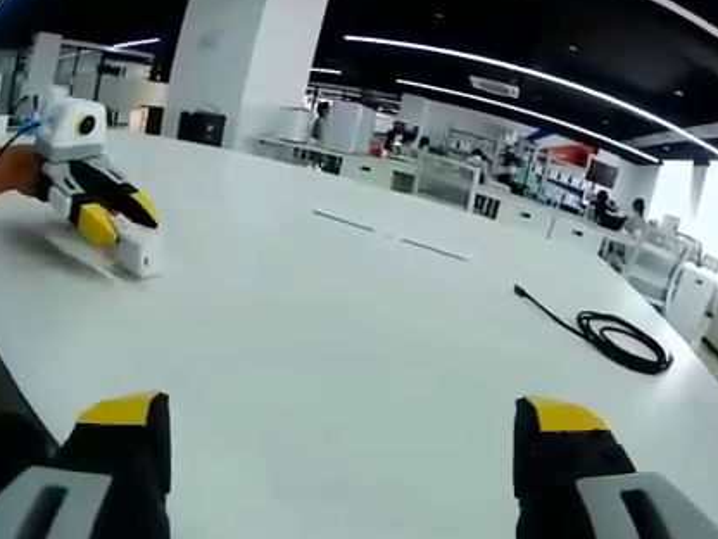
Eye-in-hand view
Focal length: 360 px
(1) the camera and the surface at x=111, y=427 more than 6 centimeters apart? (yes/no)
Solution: Yes.
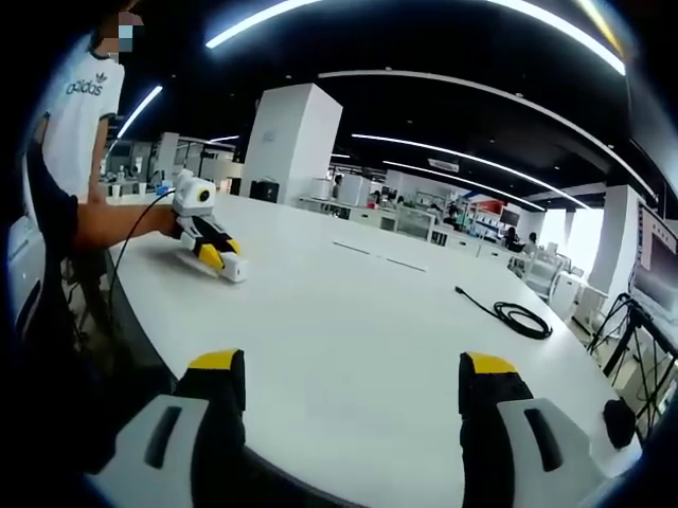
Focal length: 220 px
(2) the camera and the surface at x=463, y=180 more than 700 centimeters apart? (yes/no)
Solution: No.
